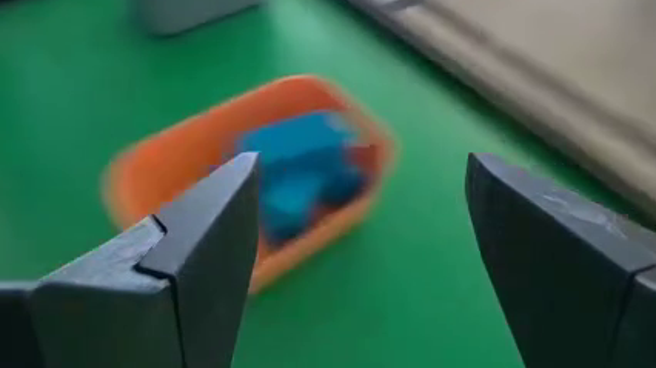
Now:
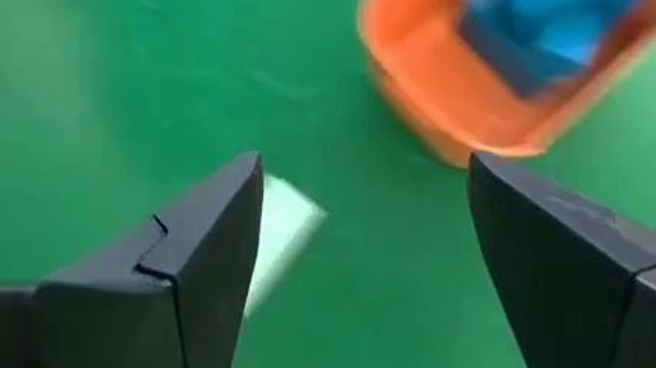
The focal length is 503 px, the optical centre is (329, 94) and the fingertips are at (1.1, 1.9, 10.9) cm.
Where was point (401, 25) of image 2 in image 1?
[151, 189]
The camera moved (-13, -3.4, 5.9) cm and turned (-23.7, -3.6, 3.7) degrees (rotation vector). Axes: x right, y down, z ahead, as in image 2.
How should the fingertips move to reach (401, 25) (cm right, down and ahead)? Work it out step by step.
Same point in image 1: (151, 189)
Lens distortion: small
Without the rotation = (151, 189) rotated by (23.7, 3.6, -3.7) degrees = (185, -12)
Disparity in x = 185 - 401 = -216 px
Pixels from centre = 185 - 329 = -144 px
Depth = (focal length · move right - pixels from centre · move ahead) / disparity = (503 · (-13) - (-144) · 5.9) / (-216) = (-6539 - (-849.6)) / (-216) = -5689.4 / (-216) = 26.3 cm
Right of the camera = (x - centre x) · depth / focal length = (401 - 329) · 26.3 / 503 = 3.8 cm
Down from the camera = (y - centre y) · depth / focal length = (25 - 94) · 26.3 / 503 = -3.6 cm
From the fingertips = (right, down, depth) - fingertips = (3.8, -3.6, 26.3) - (1.1, 1.9, 10.9) = (2.7, -5.5, 15.4) cm
Between the fingers? no
